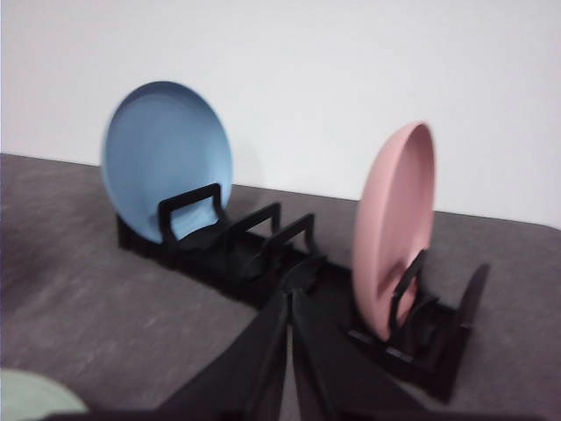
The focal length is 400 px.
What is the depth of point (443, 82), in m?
0.660
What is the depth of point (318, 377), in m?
0.077
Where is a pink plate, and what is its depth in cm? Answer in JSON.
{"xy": [394, 214], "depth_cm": 40.2}
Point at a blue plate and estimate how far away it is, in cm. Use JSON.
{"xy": [166, 148], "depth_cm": 50.9}
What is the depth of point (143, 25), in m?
0.686
